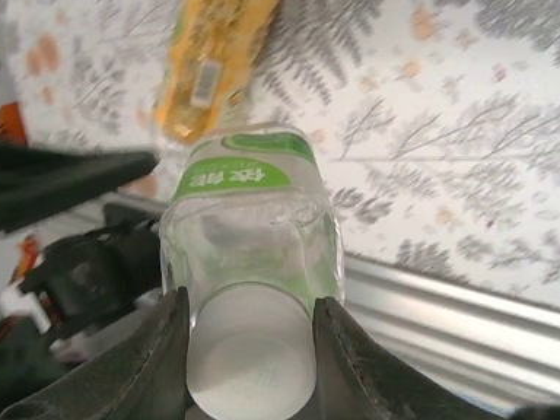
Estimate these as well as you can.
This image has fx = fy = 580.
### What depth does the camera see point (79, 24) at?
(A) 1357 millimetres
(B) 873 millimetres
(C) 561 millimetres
C

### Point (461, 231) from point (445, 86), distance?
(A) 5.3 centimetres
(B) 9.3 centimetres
B

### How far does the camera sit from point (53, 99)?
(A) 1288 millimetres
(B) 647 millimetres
B

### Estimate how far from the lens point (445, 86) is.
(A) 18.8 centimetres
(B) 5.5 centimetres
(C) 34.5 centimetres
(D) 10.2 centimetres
C

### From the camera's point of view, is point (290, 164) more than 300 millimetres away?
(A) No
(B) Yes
A

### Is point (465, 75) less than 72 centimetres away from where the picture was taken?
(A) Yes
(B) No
A

